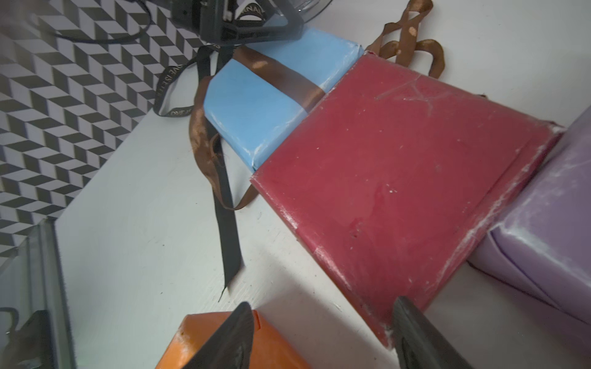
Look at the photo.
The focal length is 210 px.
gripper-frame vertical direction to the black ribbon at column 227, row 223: Down
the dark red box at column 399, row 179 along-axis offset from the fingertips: 5.2 cm
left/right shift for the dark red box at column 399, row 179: Right by 5.0 cm
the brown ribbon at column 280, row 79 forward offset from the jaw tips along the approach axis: 14.9 cm
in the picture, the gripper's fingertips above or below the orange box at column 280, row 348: Above
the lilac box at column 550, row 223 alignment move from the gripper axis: Right by 10.1 cm / up by 3.6 cm
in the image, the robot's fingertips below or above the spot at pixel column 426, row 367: Above
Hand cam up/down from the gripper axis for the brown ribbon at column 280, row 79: Up
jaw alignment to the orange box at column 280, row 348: Left by 2.6 cm / down by 8.7 cm
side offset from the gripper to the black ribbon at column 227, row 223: Left by 10.3 cm
